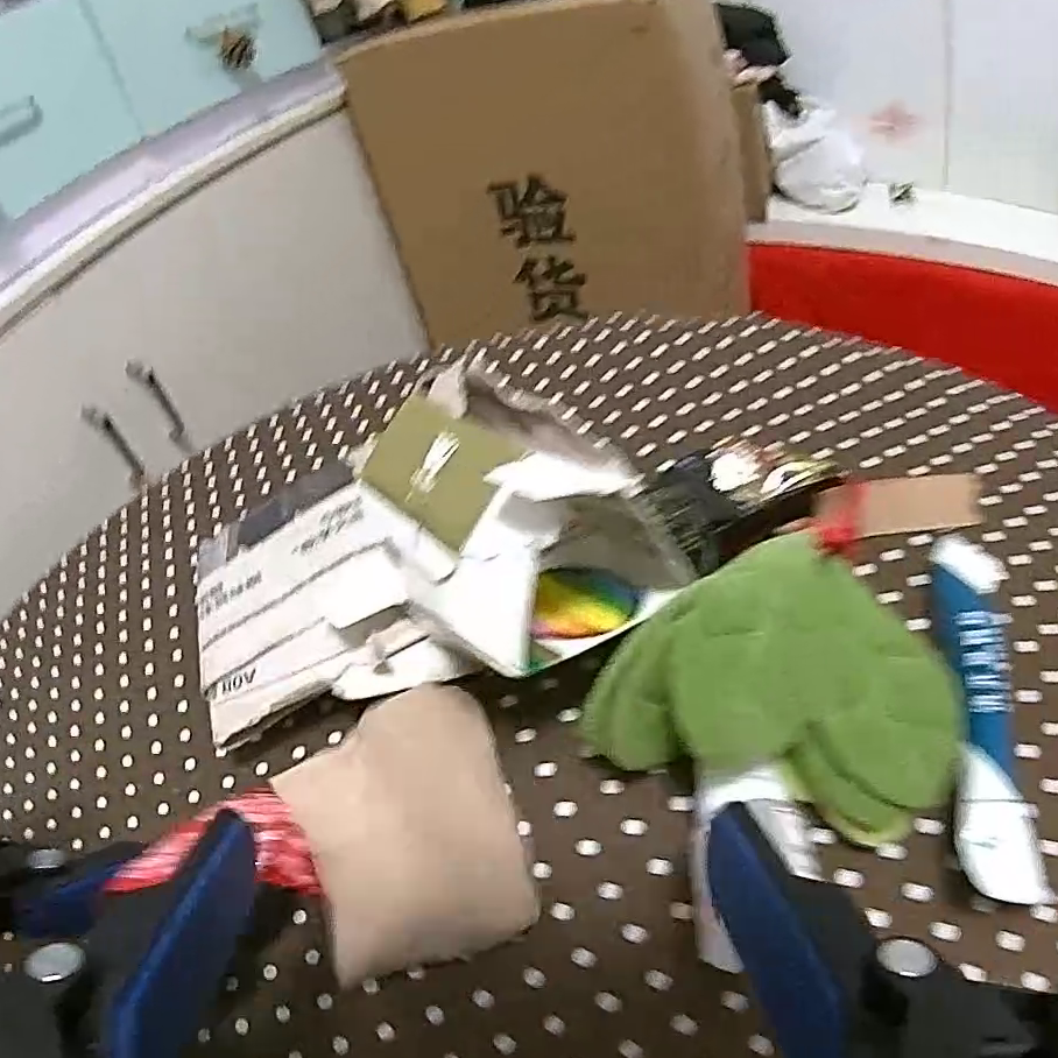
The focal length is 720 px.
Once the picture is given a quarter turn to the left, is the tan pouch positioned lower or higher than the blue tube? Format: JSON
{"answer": "lower"}
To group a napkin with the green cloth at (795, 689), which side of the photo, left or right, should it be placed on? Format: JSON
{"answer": "right"}
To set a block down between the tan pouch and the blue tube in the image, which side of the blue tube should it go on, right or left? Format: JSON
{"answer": "left"}
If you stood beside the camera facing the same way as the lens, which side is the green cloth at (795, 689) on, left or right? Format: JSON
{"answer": "right"}
